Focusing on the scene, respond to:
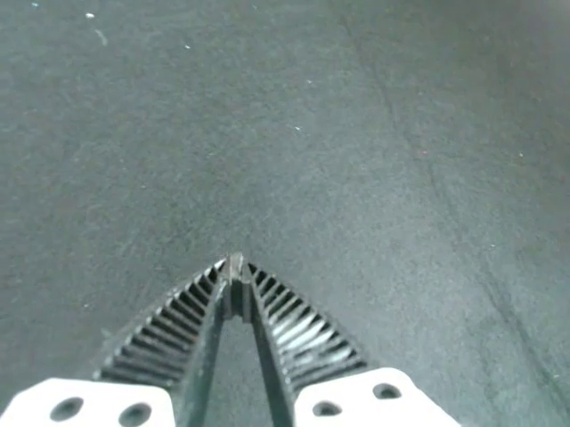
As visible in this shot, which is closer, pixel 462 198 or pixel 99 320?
pixel 99 320

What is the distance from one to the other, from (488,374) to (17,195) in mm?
228

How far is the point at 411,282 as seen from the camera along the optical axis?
20.6 cm

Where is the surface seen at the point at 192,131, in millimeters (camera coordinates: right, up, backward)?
(-43, 39, -208)

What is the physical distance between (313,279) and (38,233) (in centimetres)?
11.9

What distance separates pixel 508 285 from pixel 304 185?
0.124 m

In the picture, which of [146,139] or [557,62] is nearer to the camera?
[146,139]

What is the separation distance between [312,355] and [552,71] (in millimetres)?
358

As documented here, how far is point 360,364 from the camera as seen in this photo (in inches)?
3.35

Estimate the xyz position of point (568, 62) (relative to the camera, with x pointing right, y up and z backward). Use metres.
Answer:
(0.251, 0.124, -0.347)

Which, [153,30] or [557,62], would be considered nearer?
[153,30]

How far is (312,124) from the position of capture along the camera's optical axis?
0.767 ft

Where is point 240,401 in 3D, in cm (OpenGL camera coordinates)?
(-1.4, -7.7, -16.0)

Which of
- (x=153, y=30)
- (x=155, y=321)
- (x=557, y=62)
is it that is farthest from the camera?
(x=557, y=62)

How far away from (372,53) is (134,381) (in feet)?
0.846

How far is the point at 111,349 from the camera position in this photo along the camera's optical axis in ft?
0.283

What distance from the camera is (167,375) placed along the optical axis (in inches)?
3.23

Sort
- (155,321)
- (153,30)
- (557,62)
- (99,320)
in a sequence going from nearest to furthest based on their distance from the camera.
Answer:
1. (155,321)
2. (99,320)
3. (153,30)
4. (557,62)

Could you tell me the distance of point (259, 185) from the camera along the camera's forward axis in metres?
0.205

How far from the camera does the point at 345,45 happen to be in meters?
0.272

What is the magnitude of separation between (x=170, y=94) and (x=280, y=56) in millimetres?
76

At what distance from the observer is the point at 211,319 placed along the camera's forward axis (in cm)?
10.1

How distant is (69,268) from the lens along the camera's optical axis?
163 millimetres
